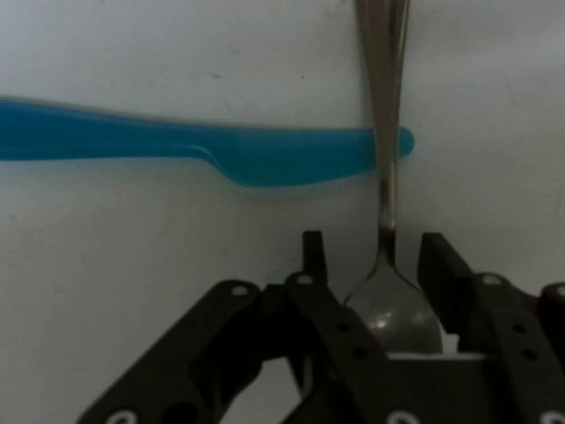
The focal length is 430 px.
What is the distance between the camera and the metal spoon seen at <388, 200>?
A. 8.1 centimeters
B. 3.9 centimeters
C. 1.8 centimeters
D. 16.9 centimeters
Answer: D.
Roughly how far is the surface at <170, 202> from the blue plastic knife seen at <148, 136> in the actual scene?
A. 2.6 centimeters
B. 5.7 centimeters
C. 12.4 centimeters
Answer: A.
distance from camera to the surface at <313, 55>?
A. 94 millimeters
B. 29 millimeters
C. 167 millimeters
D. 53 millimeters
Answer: C.
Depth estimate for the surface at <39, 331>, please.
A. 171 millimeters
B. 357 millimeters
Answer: A.
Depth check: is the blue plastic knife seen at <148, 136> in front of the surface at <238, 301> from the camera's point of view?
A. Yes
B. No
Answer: B.
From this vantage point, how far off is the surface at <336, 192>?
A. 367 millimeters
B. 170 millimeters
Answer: B.
